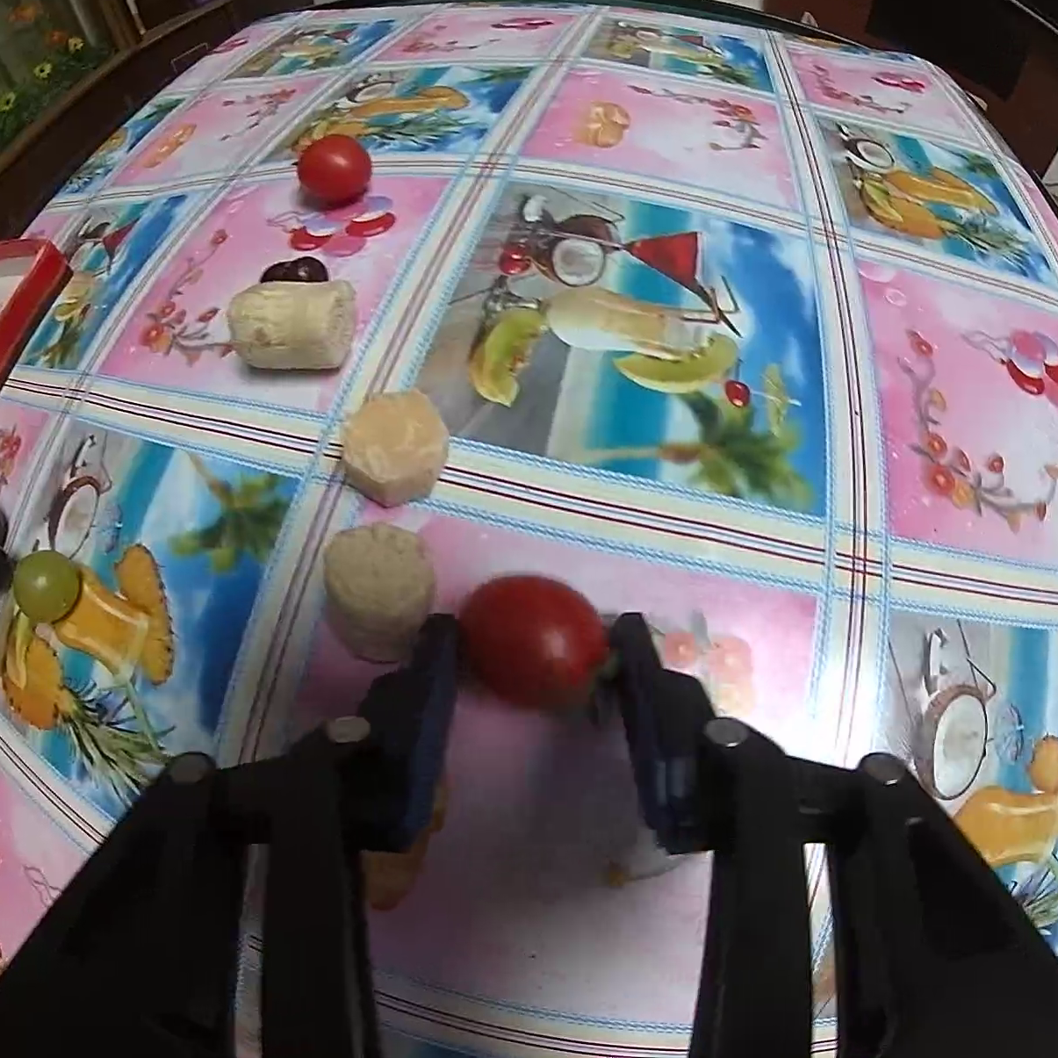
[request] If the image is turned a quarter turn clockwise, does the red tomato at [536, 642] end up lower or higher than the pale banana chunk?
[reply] lower
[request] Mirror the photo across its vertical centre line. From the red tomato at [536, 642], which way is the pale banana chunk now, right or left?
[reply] right
